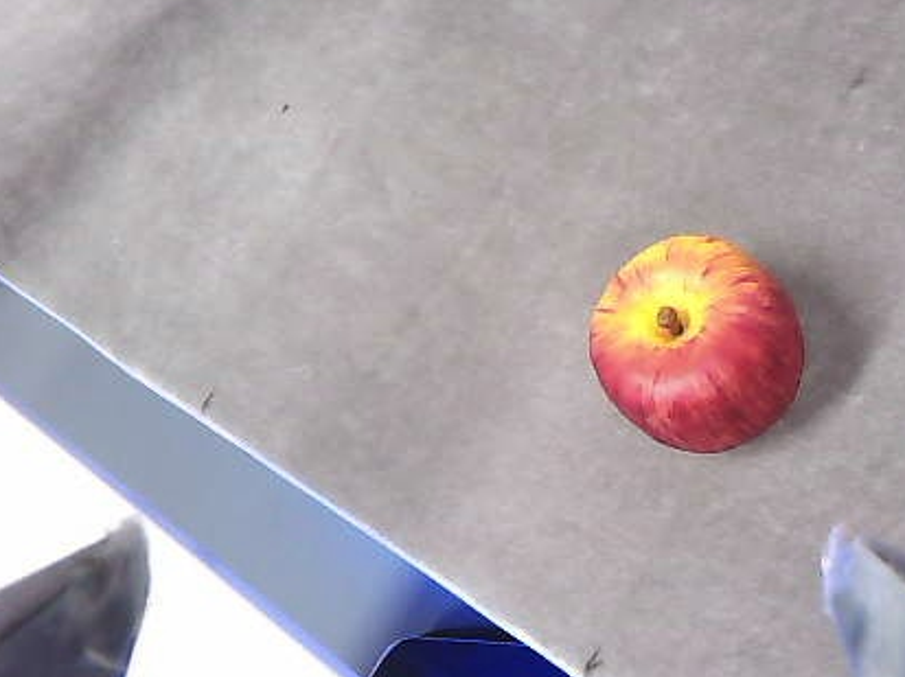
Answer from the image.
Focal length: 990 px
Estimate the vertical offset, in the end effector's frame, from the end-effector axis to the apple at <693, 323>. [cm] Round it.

3 down

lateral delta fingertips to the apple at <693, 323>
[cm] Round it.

7 right

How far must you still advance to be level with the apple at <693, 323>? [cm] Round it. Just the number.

19

